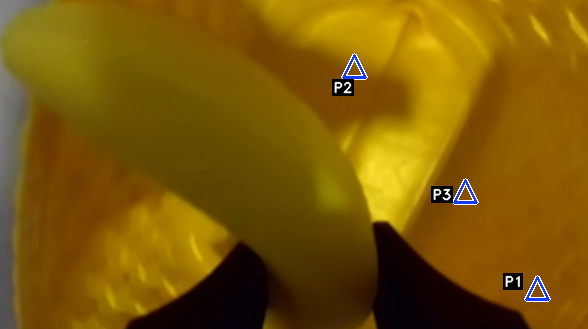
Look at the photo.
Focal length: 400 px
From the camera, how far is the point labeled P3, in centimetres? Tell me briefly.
Looks like 18.8 cm.
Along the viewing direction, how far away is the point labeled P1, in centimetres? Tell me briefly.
The point labeled P1 sits about 13.1 cm away.
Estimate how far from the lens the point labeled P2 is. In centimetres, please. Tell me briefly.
About 17.8 cm from the camera.
